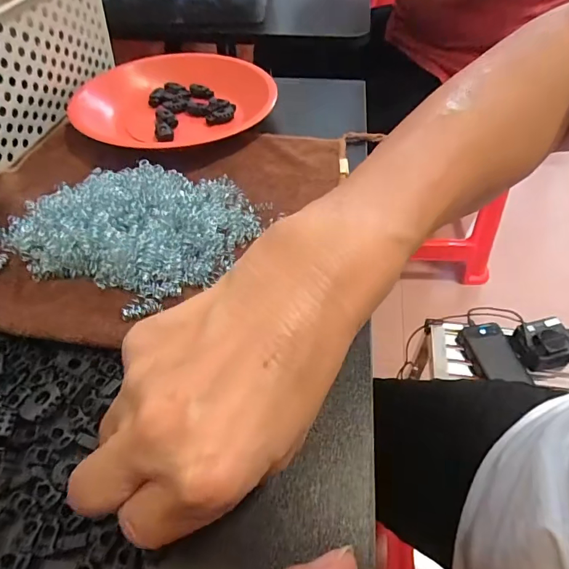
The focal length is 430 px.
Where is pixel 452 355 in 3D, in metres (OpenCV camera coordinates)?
(0.298, 0.125, 0.762)

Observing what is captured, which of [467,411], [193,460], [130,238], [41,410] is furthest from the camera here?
[467,411]

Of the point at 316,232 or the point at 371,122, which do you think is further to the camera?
the point at 371,122

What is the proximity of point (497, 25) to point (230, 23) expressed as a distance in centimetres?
49.0

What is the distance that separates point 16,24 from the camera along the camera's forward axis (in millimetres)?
353

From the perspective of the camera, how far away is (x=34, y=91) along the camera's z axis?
386 mm

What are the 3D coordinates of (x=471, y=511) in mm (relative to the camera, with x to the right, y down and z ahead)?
(150, 183, 346)

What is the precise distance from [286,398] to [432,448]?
0.398 m

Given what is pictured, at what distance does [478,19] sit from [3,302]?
2.777ft

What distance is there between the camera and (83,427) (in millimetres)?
230

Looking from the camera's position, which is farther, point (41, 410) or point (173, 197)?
point (173, 197)

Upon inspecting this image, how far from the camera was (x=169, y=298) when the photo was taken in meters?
0.277

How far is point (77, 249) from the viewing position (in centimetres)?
27.3

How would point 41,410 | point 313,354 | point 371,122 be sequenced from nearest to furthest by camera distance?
point 313,354, point 41,410, point 371,122

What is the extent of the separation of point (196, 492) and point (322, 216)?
0.372ft

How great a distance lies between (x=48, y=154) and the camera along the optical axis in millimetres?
395

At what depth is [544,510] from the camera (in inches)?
10.48

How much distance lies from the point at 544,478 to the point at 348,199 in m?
0.239

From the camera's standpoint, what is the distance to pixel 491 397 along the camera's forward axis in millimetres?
482

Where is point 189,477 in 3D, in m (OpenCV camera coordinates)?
(-0.031, 0.063, 0.139)

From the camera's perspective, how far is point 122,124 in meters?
0.420

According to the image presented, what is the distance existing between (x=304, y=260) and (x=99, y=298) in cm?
16.0

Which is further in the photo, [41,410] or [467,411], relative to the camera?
[467,411]
